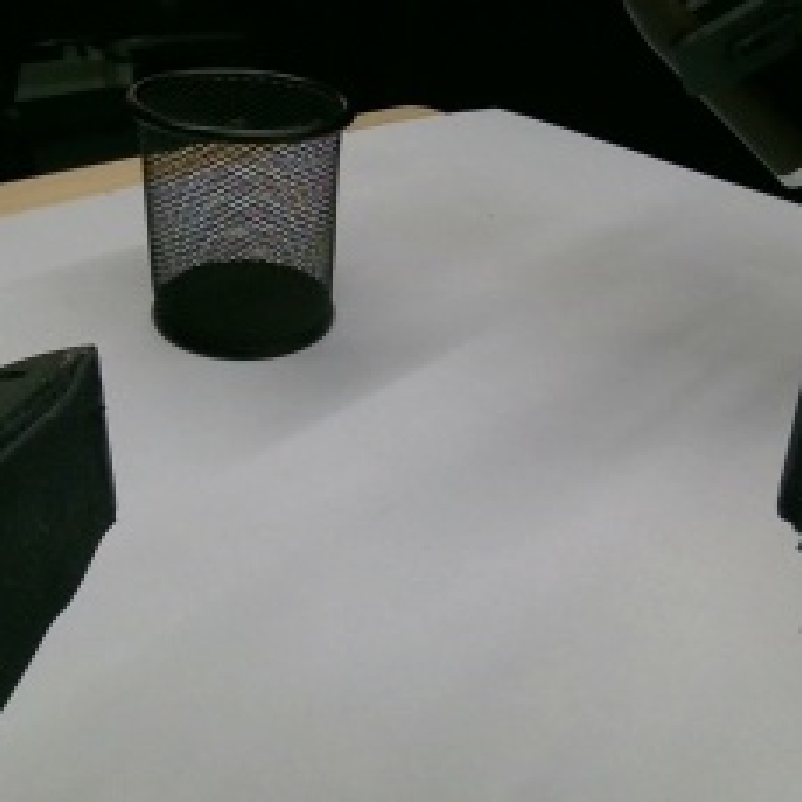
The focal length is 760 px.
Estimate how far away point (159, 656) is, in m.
0.206
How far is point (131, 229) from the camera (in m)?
0.422
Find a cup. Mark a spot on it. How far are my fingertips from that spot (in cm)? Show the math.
Where the fingertips would meet: pixel (466, 395), depth ≈ 11.2 cm
Cup: pixel (243, 264), depth ≈ 30.1 cm
Ahead = object depth - fingertip depth = 30.1 - 11.2 = 18.9 cm
Right of the fingertips ≈ -7.1 cm
Down from the fingertips ≈ -4.8 cm
Straight-line distance = sqrt(ahead^2 + right^2 + down^2) = sqrt(18.9^2 + (-7.1)^2 + (-4.8)^2) = 20.8 cm
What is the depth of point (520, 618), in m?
0.228
